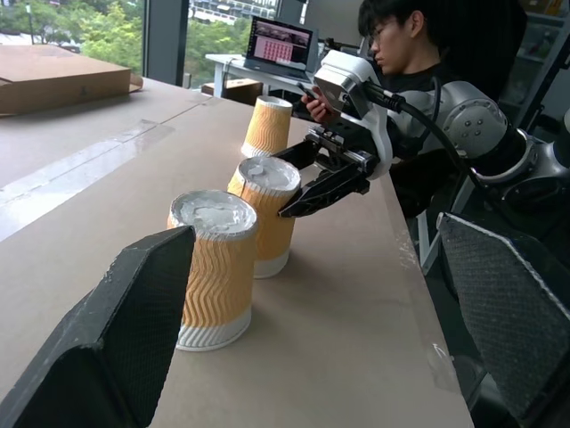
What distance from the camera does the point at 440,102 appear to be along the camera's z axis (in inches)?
13.21

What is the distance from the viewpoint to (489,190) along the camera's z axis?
38.0 centimetres

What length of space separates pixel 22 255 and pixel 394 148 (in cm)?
32.0

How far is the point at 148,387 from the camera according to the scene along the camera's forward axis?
0.069 metres

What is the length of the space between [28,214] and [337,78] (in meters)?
0.276

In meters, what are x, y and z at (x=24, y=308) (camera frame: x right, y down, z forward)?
(-0.160, 0.058, 0.213)

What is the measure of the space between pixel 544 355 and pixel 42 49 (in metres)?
0.768

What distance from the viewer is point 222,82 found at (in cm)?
135.5

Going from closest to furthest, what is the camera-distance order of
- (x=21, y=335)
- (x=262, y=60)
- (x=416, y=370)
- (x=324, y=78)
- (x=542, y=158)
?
1. (x=21, y=335)
2. (x=416, y=370)
3. (x=324, y=78)
4. (x=542, y=158)
5. (x=262, y=60)

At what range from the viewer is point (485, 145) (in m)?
0.350

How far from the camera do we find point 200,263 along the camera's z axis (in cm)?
19.5

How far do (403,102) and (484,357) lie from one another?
0.732 feet

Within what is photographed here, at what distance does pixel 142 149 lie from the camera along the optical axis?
44.7 cm

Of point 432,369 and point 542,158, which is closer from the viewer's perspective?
point 432,369

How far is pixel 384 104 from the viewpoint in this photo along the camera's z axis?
10.82 inches

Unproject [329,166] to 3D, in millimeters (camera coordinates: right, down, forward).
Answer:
(40, -44, 324)

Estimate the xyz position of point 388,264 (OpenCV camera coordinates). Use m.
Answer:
(0.101, 0.049, 0.349)

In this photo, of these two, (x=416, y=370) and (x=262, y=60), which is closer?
(x=416, y=370)

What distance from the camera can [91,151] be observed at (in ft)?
1.357

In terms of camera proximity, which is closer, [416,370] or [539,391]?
[539,391]

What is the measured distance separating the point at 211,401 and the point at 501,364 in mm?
164

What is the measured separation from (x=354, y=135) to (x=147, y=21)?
4.286 ft

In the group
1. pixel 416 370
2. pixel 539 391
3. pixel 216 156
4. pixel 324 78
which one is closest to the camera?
pixel 539 391
